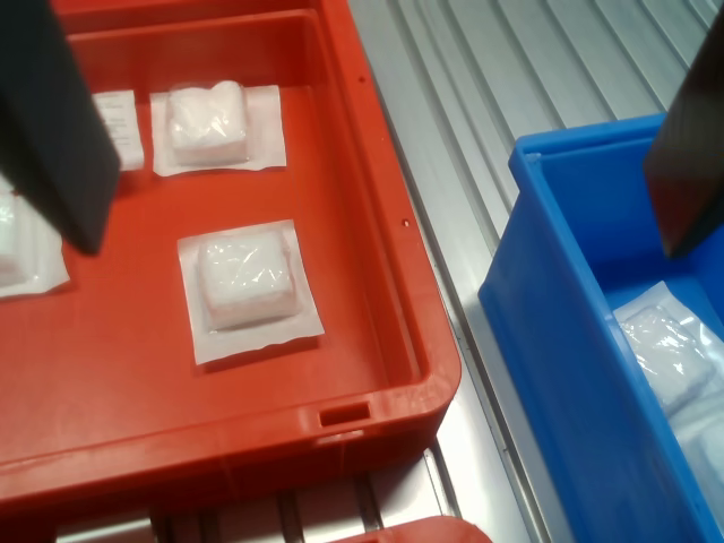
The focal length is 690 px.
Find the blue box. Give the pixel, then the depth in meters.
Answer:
(566, 341), 0.318 meters

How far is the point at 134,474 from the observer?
0.913 ft

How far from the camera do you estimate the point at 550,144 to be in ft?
1.05

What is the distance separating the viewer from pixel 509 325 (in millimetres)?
387

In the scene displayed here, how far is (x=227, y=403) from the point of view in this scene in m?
0.38

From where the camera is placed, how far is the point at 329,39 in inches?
16.64

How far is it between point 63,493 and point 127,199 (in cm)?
21.1

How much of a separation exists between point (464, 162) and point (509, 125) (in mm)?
50

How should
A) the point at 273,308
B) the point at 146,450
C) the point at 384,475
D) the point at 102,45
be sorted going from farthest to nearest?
the point at 102,45
the point at 273,308
the point at 384,475
the point at 146,450

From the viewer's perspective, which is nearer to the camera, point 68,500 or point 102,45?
point 68,500

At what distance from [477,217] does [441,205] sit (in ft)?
0.08

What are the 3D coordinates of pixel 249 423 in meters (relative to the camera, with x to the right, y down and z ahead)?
(-0.048, 0.067, 0.292)

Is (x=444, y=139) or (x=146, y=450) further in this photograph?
(x=444, y=139)

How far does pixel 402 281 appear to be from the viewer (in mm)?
334

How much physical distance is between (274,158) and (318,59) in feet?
0.23

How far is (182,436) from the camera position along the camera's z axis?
0.29 m

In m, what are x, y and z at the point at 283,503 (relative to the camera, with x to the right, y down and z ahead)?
(-0.040, 0.122, 0.352)

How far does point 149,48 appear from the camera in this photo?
44.5 cm
